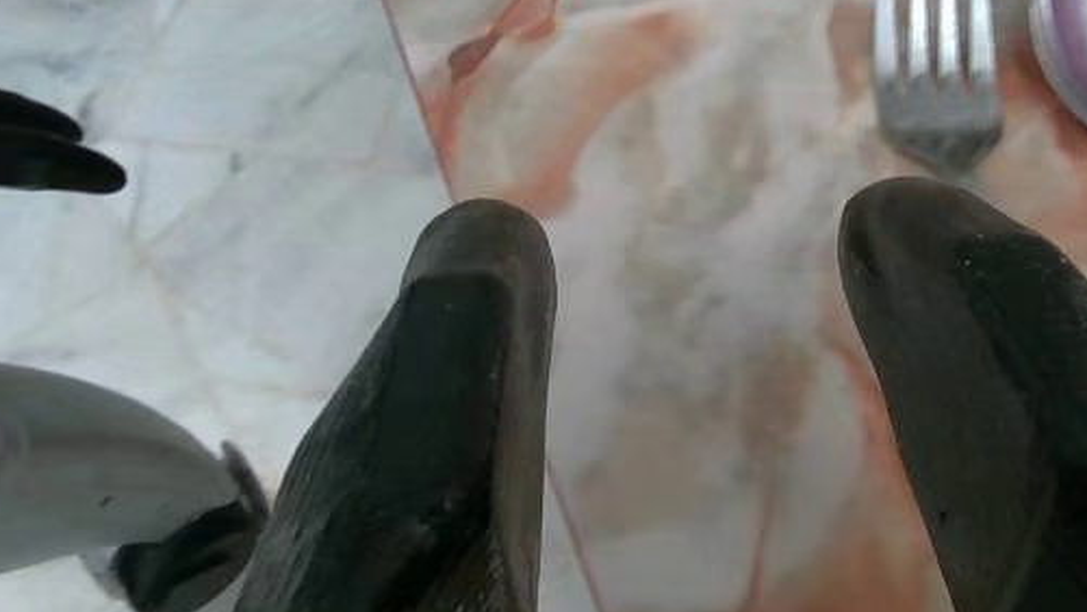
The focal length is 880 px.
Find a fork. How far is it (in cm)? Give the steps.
Position in the image: (938, 109)
Edges: (874, 56), (995, 45)
Size in the image = sqrt((995 - 874)^2 + (56 - 45)^2) = 121 px
True size: about 2.4 cm
Distance from the camera = focal length * true size / size in the image = 880 * 2.4 / 121 = 17.5 cm
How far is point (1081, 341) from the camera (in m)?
0.063
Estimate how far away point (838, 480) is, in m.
0.141
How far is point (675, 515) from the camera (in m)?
0.141
